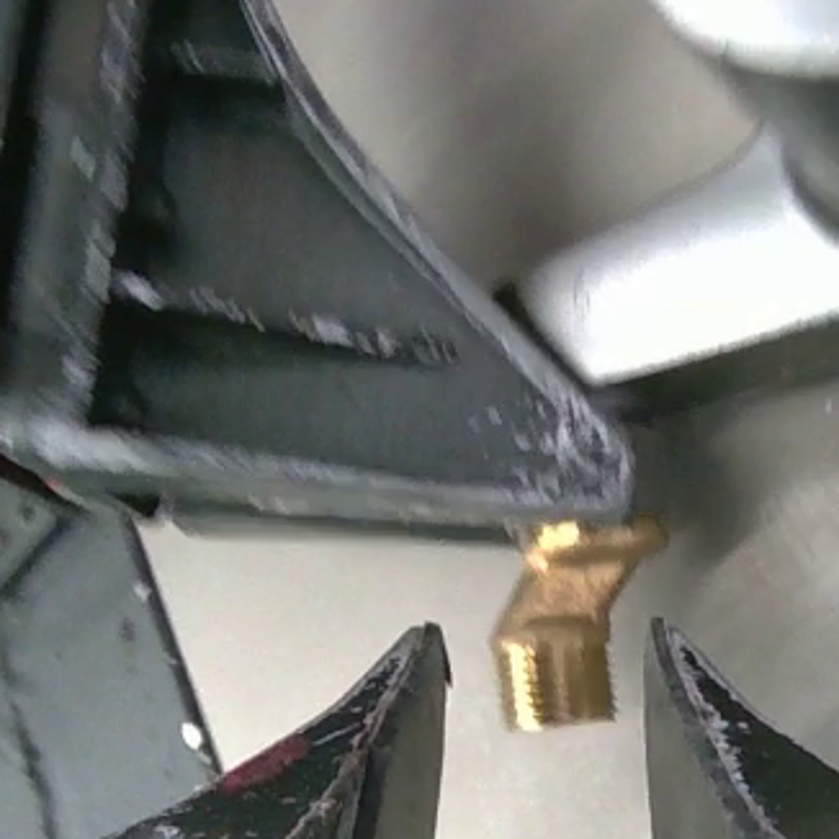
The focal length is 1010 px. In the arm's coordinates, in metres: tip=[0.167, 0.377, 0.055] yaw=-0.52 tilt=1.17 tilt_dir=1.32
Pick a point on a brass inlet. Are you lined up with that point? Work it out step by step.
Brass inlet: at (577, 564)
Spot straight below the gripper: (592, 658)
Gap right in the picture ~ -0.003 m
Gap up in the picture ~ 0.016 m
Picture right, in the arm's axes = (cos(yaw), sin(yaw)) = (cos(-0.52), sin(-0.52)) = (0.868, -0.497)
Picture up, in the arm's axes = (-sin(yaw), cos(yaw)) = (0.497, 0.868)
Move = gap right * picture right + gap up * picture up = -0.003 * (0.868, -0.497) + 0.016 * (0.497, 0.868) = (0.005, 0.015) m
Goal = tip + move = (0.167, 0.377) + (0.005, 0.015) = (0.172, 0.392) m
Length of the move = sqrt(0.005**2 + 0.015**2) = 0.016 m
Lined up (within 0.02 m)? 0.016 < 0.02, so yes
